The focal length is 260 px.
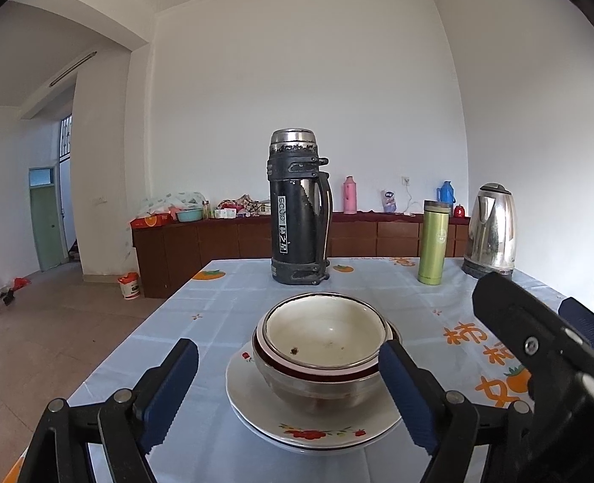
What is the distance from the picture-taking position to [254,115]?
2476 mm

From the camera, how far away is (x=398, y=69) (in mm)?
2258

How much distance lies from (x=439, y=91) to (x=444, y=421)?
322.5 centimetres

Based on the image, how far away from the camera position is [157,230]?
2.307 metres

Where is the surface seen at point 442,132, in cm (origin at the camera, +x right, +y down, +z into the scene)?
(158.3, -122.4, 236.0)

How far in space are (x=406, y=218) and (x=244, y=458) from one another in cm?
243.7

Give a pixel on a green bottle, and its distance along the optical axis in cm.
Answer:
(434, 244), 52.2 cm

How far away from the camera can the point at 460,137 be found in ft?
7.704

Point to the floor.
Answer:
[29,339]

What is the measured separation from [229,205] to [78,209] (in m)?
2.472

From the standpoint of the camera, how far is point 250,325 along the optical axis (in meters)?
0.388

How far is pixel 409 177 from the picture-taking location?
249.0 centimetres

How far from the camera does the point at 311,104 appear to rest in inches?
95.26

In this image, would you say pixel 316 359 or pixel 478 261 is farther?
pixel 478 261

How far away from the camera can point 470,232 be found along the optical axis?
604 mm

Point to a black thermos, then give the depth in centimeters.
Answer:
(299, 208), 53.1 centimeters

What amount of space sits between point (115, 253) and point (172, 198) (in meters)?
1.276

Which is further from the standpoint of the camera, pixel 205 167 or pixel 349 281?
pixel 205 167

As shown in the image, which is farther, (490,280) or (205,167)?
(205,167)

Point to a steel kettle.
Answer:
(490, 233)

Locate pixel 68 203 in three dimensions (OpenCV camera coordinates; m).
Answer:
(-4.833, -0.997, 3.947)
